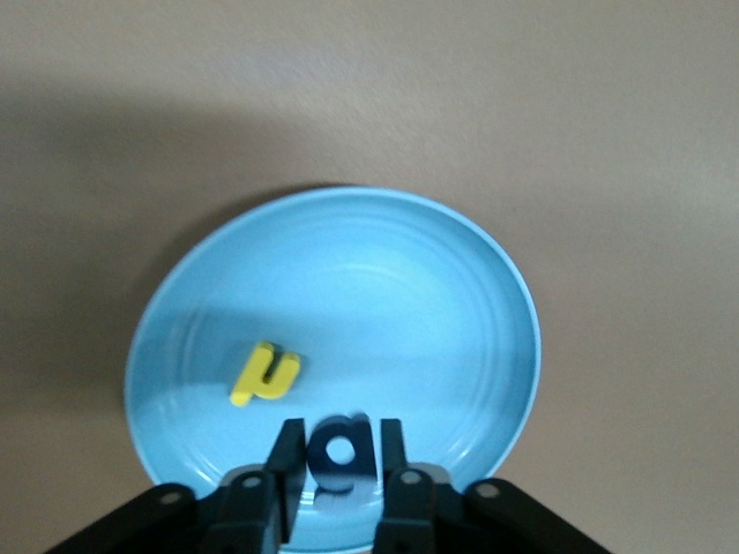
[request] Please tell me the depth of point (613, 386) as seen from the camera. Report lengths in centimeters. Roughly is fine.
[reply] about 28 centimeters
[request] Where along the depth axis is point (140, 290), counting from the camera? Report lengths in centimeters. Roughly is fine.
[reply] about 20 centimeters
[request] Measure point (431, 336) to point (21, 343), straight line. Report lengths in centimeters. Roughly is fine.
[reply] about 19 centimeters
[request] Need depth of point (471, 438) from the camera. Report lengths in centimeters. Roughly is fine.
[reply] about 25 centimeters
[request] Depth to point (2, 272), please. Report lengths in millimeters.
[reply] about 185 millimeters
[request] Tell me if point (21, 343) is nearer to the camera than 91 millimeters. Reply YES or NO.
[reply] NO
